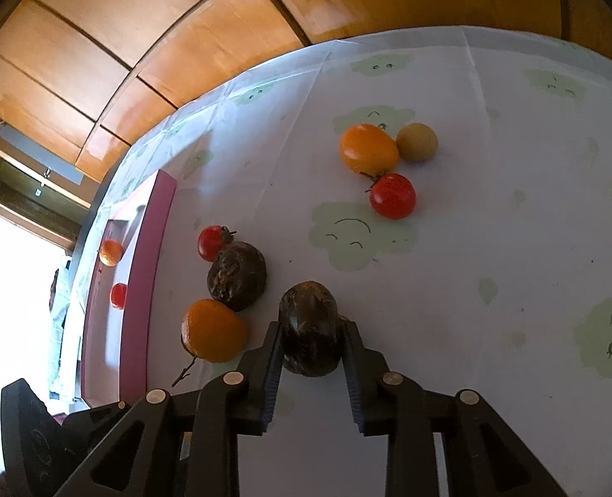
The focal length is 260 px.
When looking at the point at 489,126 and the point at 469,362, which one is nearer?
the point at 469,362

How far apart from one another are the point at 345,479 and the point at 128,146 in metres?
1.028

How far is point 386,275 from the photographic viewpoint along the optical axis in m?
0.133

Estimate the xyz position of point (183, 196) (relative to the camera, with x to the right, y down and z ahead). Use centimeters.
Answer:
(-13.8, -6.0, 26.5)

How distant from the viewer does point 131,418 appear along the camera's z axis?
5.0cm

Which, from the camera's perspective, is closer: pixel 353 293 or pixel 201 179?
pixel 353 293

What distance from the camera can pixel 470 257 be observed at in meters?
0.114

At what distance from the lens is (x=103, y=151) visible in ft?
2.540

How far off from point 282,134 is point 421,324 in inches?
7.63

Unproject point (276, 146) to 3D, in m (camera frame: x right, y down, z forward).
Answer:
(-0.026, -0.091, 0.218)

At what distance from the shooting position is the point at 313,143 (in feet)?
0.649

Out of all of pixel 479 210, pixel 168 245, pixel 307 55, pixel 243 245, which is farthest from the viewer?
pixel 307 55

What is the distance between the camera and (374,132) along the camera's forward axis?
0.139 metres

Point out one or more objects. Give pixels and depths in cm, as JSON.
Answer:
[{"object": "dark brown wrinkled fruit", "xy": [311, 324], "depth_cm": 10.1}]

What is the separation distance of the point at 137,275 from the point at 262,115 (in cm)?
21.0

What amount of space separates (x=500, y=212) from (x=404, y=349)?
9.2 cm

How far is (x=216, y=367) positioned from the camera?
6.28 inches

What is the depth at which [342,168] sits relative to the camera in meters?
0.175
